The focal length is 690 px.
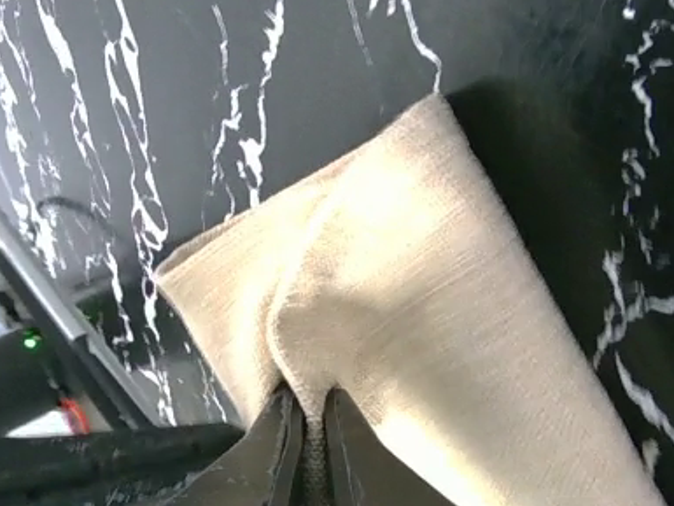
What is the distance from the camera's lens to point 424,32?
128 millimetres

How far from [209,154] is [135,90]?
0.043 m

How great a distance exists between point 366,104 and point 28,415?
0.392 meters

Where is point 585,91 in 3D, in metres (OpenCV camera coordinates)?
(0.038, -0.025, 0.108)

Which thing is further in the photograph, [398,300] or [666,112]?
[398,300]

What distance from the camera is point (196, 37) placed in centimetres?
18.8

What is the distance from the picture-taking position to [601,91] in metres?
0.106

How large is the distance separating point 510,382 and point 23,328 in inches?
16.44

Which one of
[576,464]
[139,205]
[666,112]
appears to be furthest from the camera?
[139,205]

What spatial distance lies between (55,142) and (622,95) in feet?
0.895

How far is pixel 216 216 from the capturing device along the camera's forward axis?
217 mm

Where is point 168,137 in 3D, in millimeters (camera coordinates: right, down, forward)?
(-54, -37, 224)

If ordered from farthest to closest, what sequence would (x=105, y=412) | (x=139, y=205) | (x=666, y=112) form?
(x=105, y=412) > (x=139, y=205) > (x=666, y=112)

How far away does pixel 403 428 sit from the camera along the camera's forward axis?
13.4 centimetres

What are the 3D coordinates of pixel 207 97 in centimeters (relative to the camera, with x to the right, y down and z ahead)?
(-3.6, -4.3, 19.5)

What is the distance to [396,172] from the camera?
0.126 meters

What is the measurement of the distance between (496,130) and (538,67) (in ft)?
0.045

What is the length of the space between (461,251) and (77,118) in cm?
20.7

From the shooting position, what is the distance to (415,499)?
8.1 centimetres

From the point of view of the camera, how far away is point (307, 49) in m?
0.155

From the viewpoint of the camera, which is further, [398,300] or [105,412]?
[105,412]

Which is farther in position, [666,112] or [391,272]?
[391,272]

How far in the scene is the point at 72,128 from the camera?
289 mm
